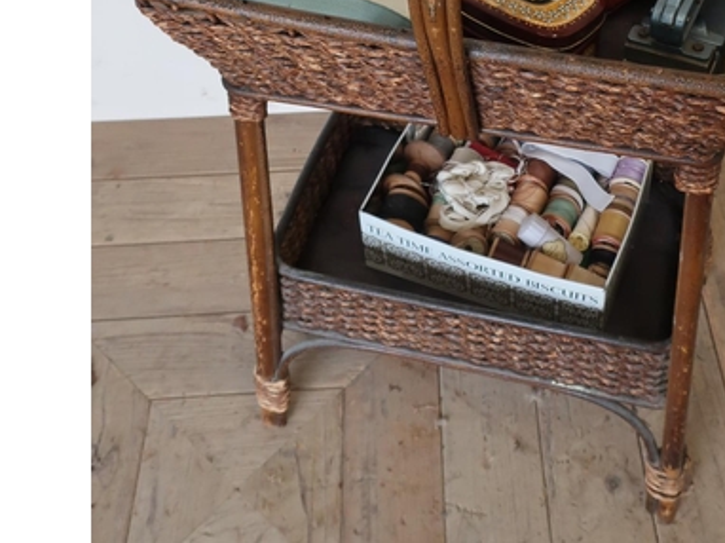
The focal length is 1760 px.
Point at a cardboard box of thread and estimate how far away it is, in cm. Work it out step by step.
Pixel: (507, 221)
Endpoints: (363, 205), (629, 236)
Size in the image = sqrt((629 - 363)^2 + (236 - 205)^2) = 268 px
Real size ≈ 21.2 cm
Depth = focal length * real size / size in the image = 1760 * 21.2 / 268 = 139.2 cm
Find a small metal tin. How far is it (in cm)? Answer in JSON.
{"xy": [528, 4], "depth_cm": 117.0}
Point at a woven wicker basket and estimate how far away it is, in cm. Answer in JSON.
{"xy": [507, 71], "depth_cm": 112.0}
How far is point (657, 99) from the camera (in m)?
1.113
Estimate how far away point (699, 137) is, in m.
1.143
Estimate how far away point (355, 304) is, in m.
1.364
